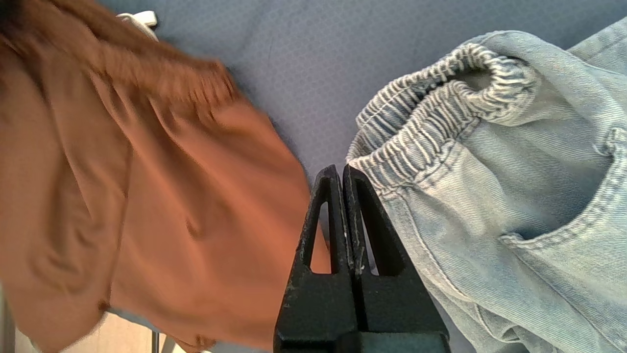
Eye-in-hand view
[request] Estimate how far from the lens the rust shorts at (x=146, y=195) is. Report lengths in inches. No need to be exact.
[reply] Roughly 13 in.
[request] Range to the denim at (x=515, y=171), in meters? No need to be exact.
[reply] That's 0.25 m.
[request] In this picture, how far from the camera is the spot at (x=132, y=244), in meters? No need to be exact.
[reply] Roughly 0.35 m from the viewpoint.
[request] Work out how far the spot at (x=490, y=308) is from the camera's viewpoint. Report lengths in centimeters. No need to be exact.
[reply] About 23 cm from the camera.
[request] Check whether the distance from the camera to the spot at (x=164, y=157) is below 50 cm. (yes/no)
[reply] Yes.
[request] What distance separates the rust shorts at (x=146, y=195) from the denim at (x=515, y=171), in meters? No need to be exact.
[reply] It comes to 0.36 m.
